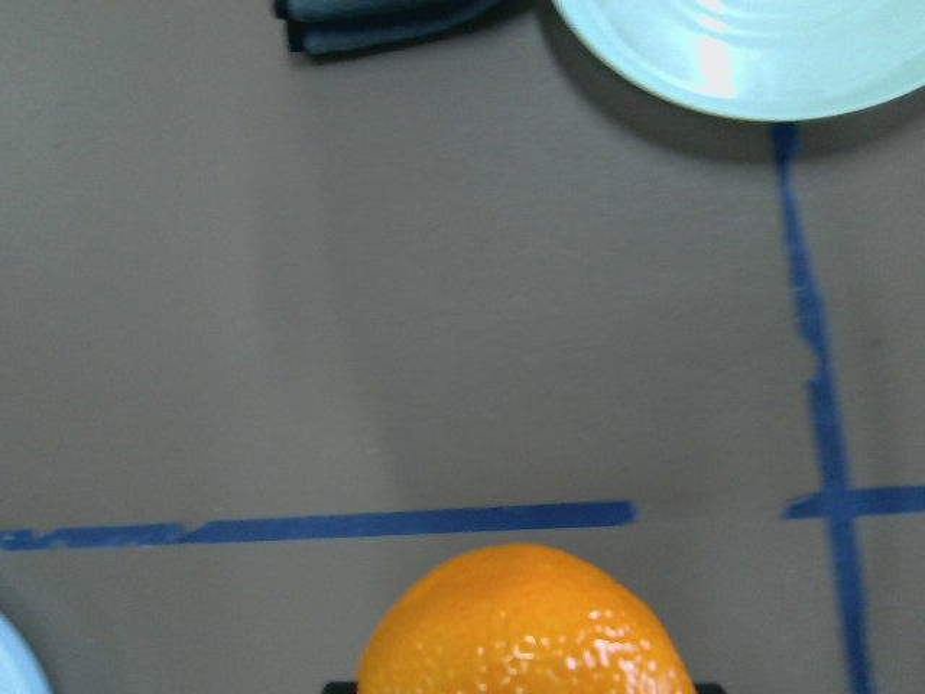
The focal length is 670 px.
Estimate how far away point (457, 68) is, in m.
0.29
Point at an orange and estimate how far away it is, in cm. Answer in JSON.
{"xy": [509, 618], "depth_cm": 15.1}
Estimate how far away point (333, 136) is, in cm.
30.4
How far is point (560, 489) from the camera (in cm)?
27.2
